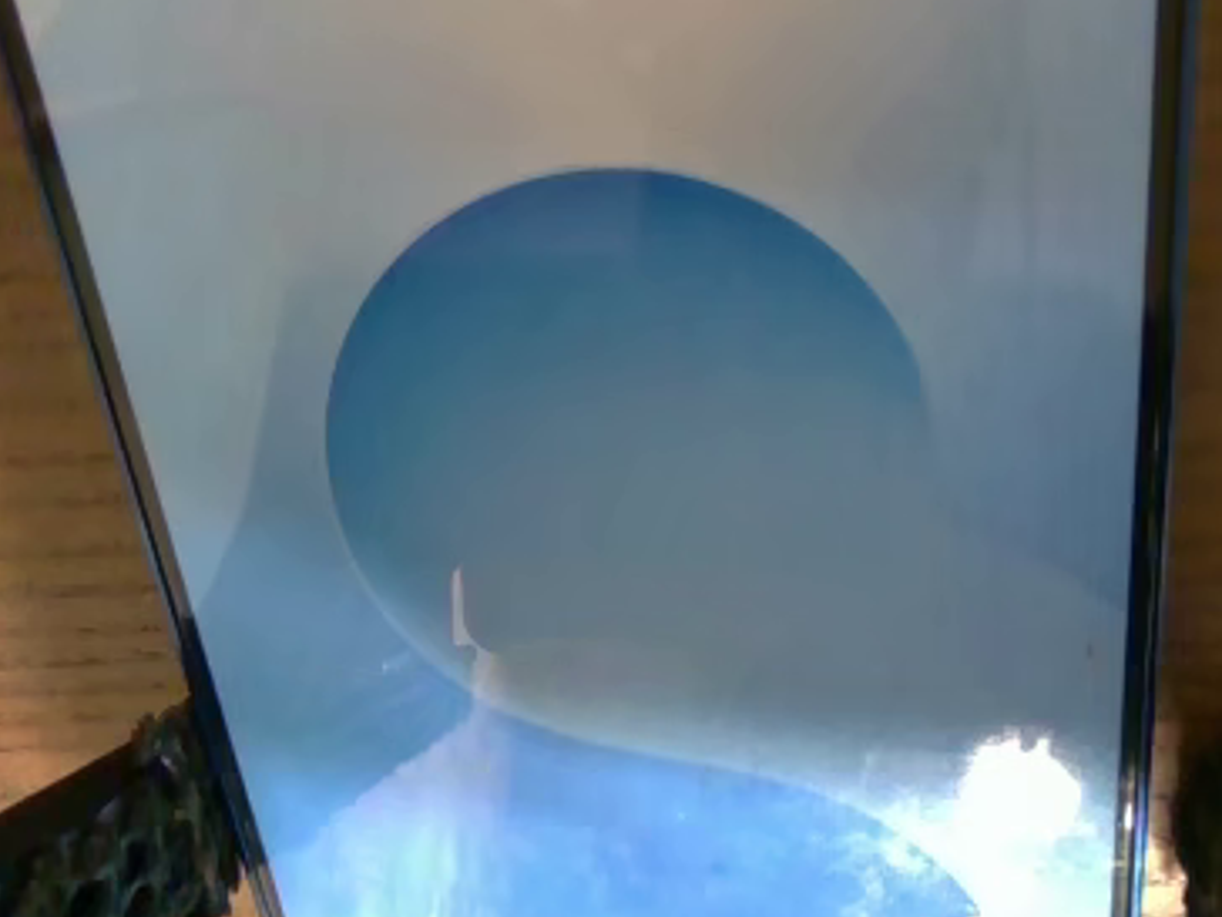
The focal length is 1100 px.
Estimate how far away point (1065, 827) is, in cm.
9.3
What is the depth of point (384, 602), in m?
0.09
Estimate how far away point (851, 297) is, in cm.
7.7
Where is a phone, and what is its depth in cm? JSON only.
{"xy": [605, 129], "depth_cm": 7.4}
